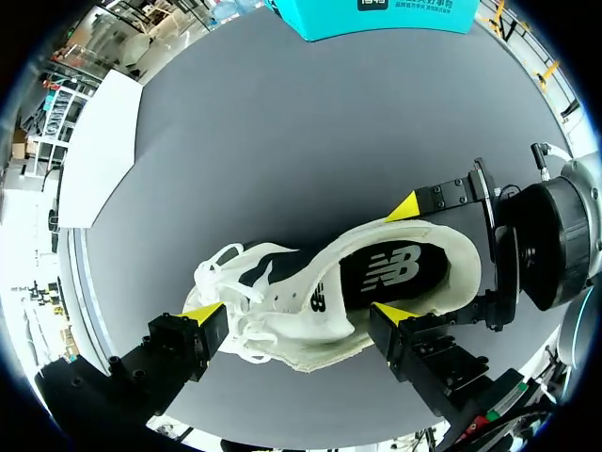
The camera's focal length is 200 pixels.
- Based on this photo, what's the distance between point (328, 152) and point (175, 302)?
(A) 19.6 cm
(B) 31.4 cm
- B
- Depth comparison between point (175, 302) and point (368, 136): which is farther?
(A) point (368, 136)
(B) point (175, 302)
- B
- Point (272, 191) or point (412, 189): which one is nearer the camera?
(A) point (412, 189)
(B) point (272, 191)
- A
